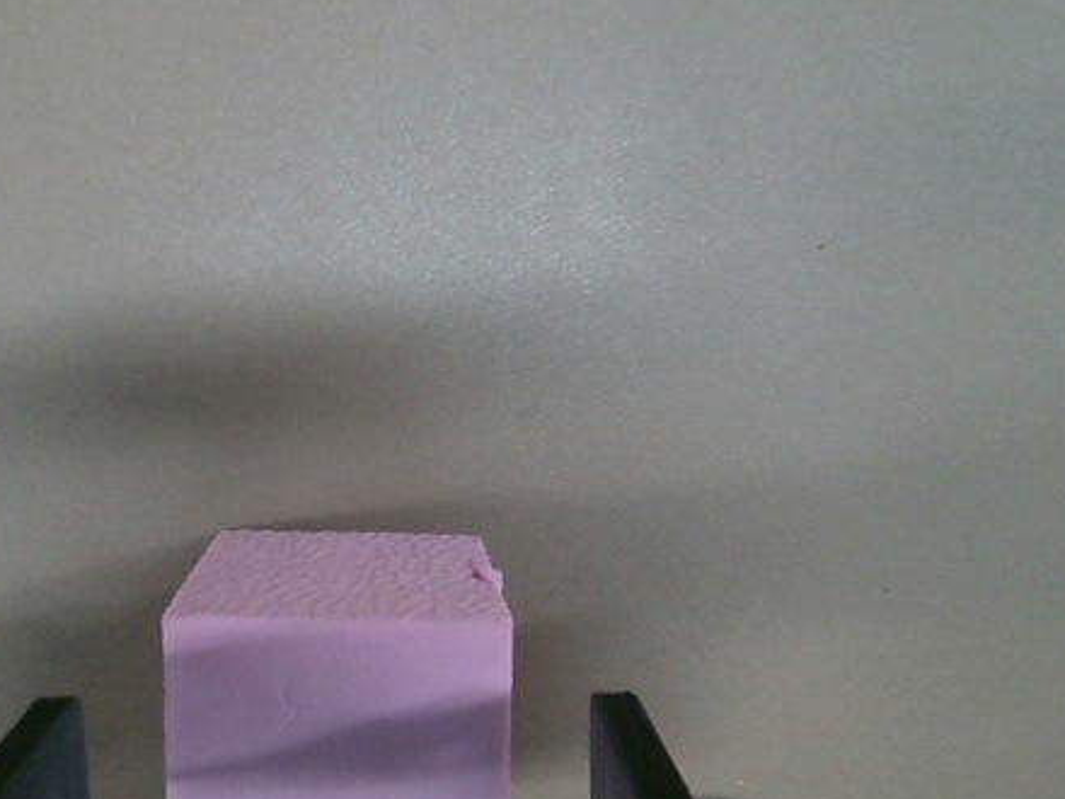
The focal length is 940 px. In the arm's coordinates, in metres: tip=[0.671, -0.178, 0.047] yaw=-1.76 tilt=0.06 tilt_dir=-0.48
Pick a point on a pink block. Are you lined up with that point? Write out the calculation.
Pink block: at (337, 664)
Going straight down, the gripper lands at: (338, 712)
Offset right in the picture ~ 0.001 m
Offset up in the picture ~ 0.010 m
Picture right, in the arm's axes = (cos(yaw), sin(yaw)) = (cos(-1.76), sin(-1.76)) = (-0.188, -0.982)
Picture up, in the arm's axes = (-sin(yaw), cos(yaw)) = (0.982, -0.188)
Move = offset right * picture right + offset up * picture up = 0.001 * (-0.188, -0.982) + 0.010 * (0.982, -0.188) = (0.010, -0.003) m
Goal = tip + move = (0.671, -0.178) + (0.010, -0.003) = (0.681, -0.181) m
Length of the move = sqrt(0.010**2 + (-0.003)**2) = 0.010 m
Lined up (within 0.02 m)? 0.010 < 0.02, so yes
